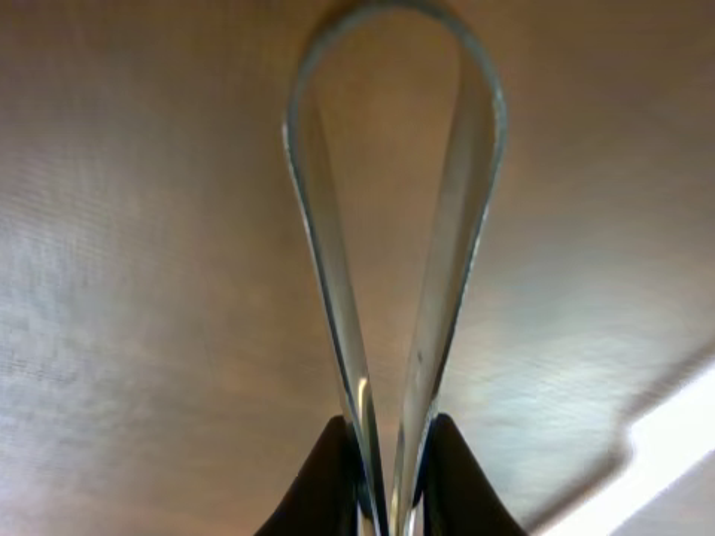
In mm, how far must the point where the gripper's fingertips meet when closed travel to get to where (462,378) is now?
60

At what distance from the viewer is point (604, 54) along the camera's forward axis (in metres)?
0.100

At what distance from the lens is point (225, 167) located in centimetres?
11.6

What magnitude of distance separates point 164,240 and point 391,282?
0.194 ft

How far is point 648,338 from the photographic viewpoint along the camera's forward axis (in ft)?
0.456

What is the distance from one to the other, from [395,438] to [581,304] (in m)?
0.073

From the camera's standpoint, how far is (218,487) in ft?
0.584

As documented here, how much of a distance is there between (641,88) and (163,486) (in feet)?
0.635

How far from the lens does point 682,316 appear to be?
0.135 metres

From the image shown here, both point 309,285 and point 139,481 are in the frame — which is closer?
point 309,285

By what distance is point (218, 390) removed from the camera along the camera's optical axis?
0.153 m

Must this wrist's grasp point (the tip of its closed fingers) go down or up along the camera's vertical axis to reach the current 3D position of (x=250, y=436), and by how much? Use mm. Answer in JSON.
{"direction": "down", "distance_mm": 22}

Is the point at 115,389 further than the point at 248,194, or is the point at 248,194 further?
the point at 115,389

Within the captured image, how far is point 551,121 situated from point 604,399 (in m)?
0.096

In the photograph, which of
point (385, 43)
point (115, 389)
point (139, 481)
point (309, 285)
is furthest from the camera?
point (139, 481)

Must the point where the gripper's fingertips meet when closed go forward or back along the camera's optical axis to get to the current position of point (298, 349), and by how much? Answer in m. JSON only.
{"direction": "forward", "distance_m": 0.049}

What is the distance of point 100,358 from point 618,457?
0.176m

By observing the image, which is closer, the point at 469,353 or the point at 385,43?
the point at 385,43

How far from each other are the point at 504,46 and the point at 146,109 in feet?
0.259

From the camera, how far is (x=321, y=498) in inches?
2.48

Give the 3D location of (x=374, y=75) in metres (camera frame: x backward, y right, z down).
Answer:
(-0.103, 0.004, -0.041)

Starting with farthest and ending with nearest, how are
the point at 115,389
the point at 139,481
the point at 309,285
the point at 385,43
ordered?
the point at 139,481 → the point at 115,389 → the point at 309,285 → the point at 385,43

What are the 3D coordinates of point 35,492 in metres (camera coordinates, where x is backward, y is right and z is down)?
(-0.180, -0.115, 0.080)

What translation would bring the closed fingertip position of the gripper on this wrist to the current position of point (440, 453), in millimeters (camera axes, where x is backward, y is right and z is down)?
(21, 6, -5)

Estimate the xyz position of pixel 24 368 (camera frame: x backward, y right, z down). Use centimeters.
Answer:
(-15.0, -9.8, 3.0)

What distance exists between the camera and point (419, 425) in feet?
0.517

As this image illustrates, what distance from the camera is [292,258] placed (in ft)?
0.420
